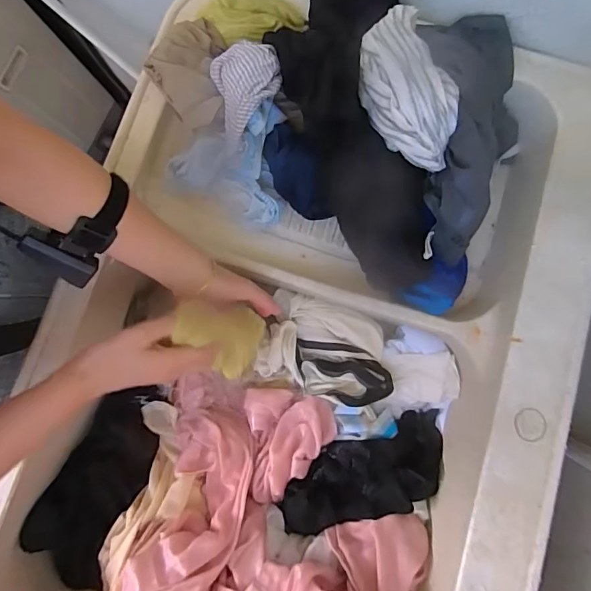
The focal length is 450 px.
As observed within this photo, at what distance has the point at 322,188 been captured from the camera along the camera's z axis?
533 mm

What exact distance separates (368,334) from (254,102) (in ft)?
1.109

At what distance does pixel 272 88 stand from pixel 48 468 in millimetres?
540

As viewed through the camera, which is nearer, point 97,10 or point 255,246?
point 255,246

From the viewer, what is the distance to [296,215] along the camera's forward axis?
23.77 inches

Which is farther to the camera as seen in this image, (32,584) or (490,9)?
(32,584)

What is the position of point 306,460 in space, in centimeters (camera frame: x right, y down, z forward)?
(1.7, 20.8, 63.2)

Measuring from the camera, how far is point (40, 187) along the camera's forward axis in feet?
1.193

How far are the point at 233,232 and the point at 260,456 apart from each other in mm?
299

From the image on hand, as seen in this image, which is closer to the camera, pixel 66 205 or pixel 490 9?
pixel 66 205

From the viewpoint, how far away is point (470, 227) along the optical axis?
0.512 metres

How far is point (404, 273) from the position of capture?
0.587 metres

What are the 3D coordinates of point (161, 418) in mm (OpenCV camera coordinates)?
(-182, 160, 665)

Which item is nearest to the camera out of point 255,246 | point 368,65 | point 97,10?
point 368,65

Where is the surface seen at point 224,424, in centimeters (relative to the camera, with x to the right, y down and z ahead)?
(-9.3, 16.6, 65.0)

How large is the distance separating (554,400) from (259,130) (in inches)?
17.87

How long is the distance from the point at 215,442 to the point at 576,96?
2.081 ft

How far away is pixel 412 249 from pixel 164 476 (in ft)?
1.403

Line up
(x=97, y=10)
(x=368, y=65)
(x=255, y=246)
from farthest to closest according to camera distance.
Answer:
(x=97, y=10), (x=255, y=246), (x=368, y=65)

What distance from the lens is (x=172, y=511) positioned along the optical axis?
0.602 meters

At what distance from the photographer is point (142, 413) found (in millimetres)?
662

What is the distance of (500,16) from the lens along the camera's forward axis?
0.480 meters

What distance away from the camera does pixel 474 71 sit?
1.775ft
